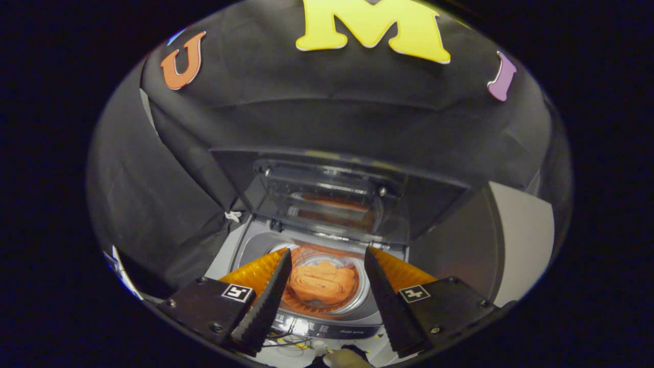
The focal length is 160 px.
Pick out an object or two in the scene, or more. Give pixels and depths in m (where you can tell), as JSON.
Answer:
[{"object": "black cloth wall", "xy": [306, 112], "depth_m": 0.436}, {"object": "pale panel", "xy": [521, 240]}, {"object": "orange clothes", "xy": [322, 281]}, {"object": "round drum", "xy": [357, 299]}, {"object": "open washing machine", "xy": [327, 317]}]

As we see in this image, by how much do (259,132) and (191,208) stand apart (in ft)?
2.448

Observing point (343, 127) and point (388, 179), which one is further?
point (343, 127)

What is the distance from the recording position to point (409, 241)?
0.874 feet

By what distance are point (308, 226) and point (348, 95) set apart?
14.87 inches

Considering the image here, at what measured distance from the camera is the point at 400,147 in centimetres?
51.9

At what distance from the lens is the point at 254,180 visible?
0.236 metres

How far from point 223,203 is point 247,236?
839 mm

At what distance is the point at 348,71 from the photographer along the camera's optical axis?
11.73 inches

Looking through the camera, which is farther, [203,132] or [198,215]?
[198,215]

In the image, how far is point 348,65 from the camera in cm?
28.2

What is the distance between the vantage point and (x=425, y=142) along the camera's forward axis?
18.72 inches

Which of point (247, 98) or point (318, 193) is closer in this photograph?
point (318, 193)

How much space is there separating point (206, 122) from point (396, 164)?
784 mm

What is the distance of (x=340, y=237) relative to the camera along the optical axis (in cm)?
31.3

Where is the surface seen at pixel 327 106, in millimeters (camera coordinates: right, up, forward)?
(-13, 258, 410)

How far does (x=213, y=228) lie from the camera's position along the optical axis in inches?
37.29

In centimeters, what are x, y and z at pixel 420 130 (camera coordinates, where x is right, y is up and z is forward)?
(27.7, 20.3, 43.3)
